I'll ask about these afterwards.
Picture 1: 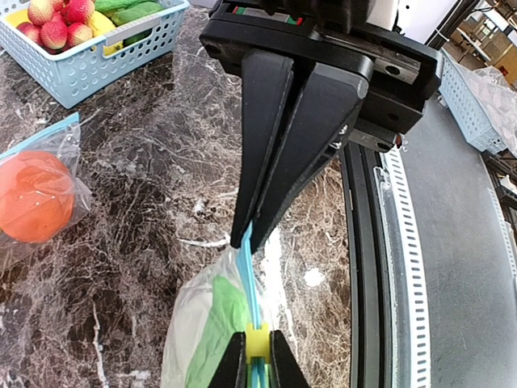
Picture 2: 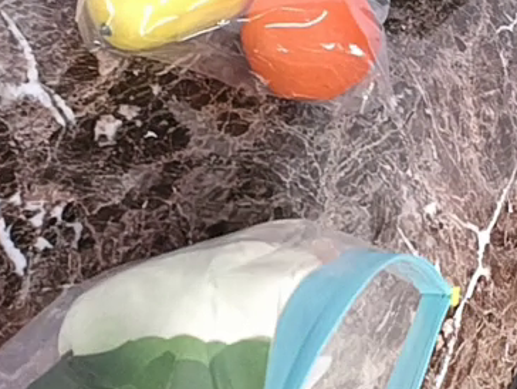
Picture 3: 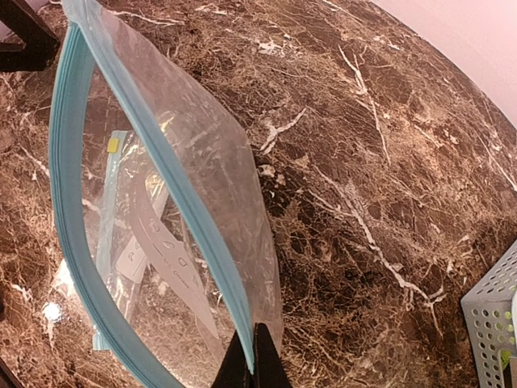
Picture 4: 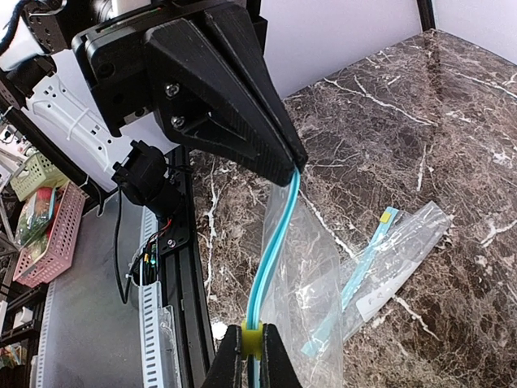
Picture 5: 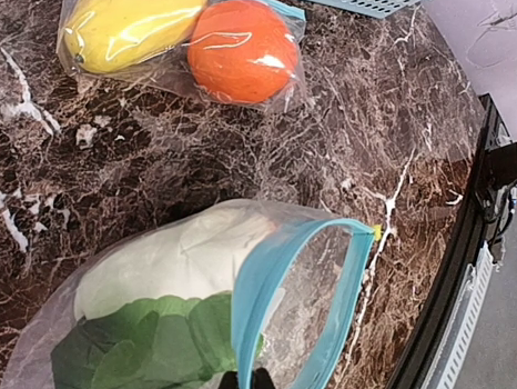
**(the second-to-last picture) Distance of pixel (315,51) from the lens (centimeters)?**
~57.1 centimeters

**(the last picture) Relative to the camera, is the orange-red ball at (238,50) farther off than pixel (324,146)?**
no

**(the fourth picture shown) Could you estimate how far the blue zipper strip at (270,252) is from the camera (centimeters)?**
~10.1 centimeters

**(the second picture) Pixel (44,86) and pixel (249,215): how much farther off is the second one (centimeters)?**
~4.1 centimeters

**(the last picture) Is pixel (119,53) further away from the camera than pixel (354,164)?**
no

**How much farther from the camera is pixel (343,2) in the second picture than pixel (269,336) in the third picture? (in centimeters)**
14.4 centimeters

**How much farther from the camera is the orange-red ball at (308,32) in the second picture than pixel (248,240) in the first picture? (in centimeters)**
11.6 centimeters

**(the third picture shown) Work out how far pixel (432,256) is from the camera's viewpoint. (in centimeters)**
~24.1 centimeters

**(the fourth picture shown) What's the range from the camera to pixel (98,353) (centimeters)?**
~37.2 centimeters

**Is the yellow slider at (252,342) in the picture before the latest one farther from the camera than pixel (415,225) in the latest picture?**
no

